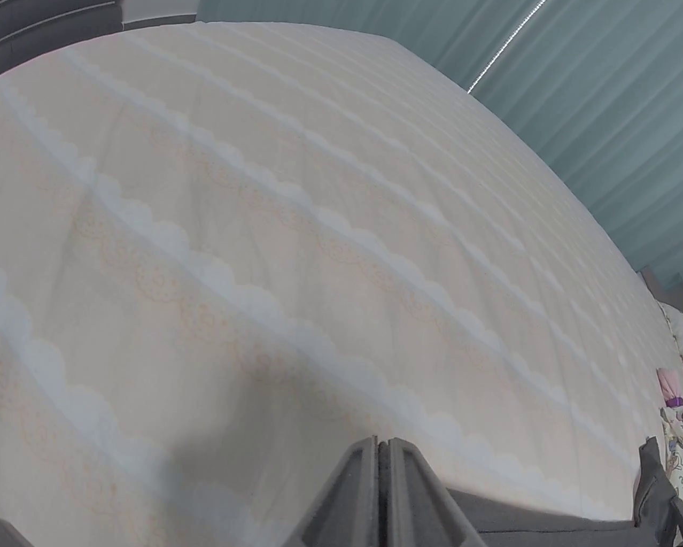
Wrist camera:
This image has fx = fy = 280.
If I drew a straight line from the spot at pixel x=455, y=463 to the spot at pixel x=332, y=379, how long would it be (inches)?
3.2

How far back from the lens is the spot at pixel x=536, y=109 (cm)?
93.9

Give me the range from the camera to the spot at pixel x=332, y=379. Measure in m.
0.123

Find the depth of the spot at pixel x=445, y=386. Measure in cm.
14.2

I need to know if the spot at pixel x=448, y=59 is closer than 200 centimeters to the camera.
yes

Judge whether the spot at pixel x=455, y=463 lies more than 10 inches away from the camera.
no

